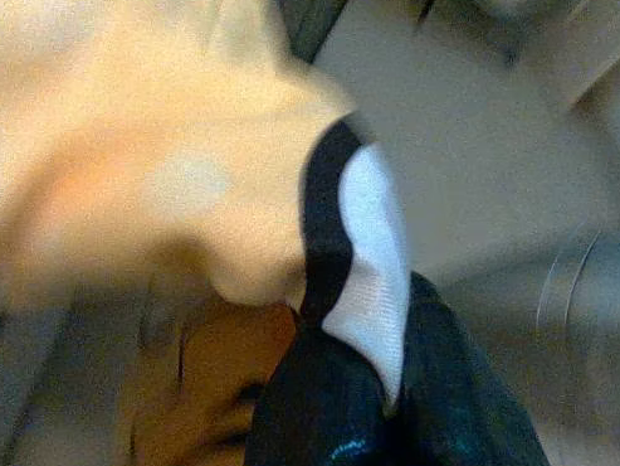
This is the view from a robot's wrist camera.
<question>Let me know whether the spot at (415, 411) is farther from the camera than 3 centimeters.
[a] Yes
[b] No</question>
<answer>a</answer>
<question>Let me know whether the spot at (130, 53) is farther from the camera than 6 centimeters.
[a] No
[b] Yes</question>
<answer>b</answer>
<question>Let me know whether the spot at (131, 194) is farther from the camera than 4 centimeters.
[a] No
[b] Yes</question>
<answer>b</answer>
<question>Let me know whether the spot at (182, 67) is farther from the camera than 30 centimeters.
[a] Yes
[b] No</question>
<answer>b</answer>
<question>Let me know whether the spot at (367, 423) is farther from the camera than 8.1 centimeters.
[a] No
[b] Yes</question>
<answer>a</answer>
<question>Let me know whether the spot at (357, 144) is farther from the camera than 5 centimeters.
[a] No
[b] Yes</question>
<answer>b</answer>
